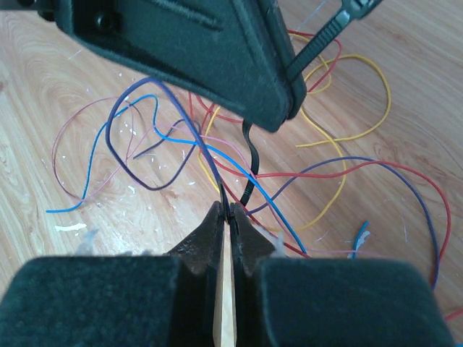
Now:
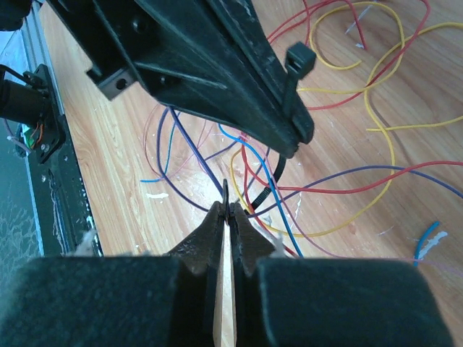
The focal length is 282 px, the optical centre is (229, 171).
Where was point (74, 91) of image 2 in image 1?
out of view
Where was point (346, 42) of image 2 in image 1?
hidden
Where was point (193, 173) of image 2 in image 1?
[118, 197]
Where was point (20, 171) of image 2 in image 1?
out of view
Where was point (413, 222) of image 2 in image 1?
[343, 225]
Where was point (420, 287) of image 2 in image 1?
on the gripper
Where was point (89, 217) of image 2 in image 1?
out of view
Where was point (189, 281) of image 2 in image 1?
on the gripper
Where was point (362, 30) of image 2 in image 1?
hidden
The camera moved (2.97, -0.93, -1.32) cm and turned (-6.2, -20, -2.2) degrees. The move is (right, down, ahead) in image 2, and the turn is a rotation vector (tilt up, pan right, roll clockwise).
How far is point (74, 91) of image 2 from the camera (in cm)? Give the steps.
Match in image 1: out of view, so can't triangulate
Depth by eye ≈ 45.3 cm
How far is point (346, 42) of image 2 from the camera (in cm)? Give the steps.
Match in image 1: hidden, so can't triangulate
Depth by eye ≈ 23.0 cm
